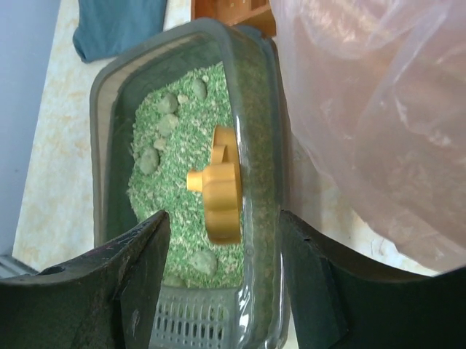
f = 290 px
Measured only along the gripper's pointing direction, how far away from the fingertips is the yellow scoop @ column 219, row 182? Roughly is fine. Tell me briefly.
5 cm or so.
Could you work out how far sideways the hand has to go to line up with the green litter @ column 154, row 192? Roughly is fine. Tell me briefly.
It comes to 10 cm to the left.
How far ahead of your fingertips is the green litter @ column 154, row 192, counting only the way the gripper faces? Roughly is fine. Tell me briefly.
Estimated 15 cm.
